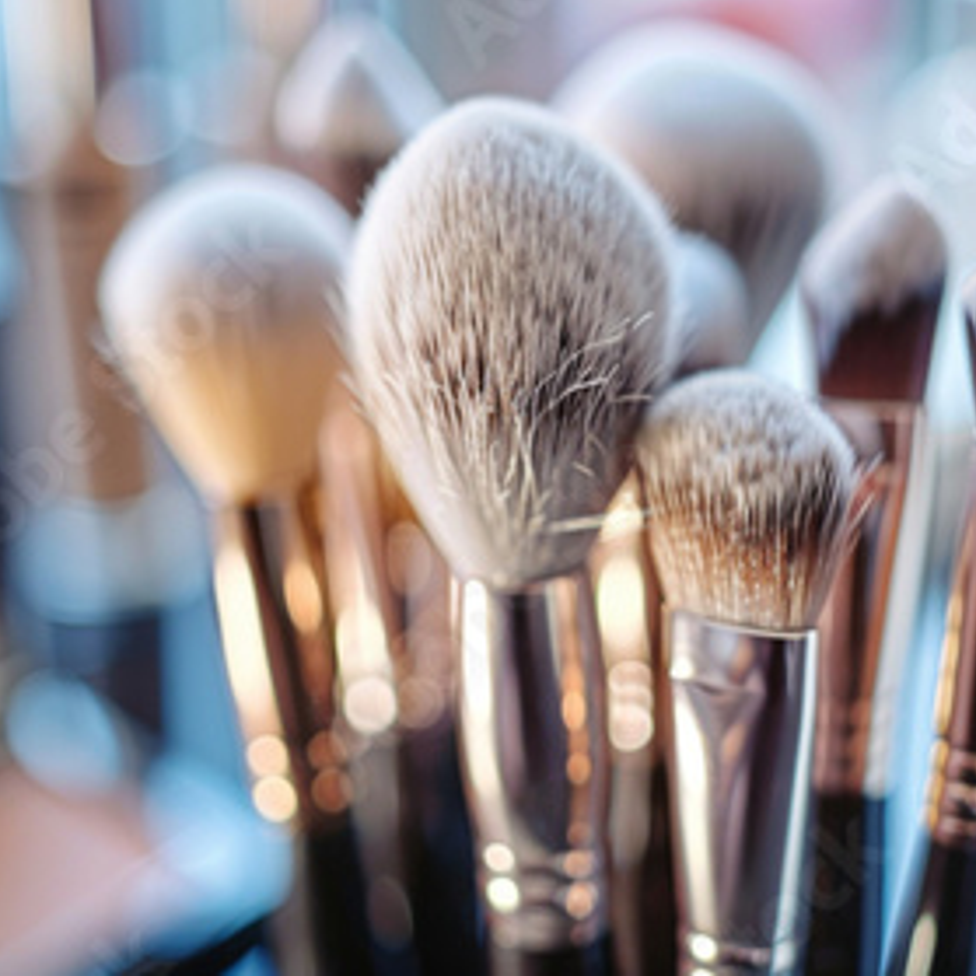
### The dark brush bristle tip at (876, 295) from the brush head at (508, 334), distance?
My estimate is 4.6 cm.

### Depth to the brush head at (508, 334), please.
The depth is 23.7 cm.

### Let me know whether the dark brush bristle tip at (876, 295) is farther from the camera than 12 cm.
yes

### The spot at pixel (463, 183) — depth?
It's roughly 23.9 cm from the lens.

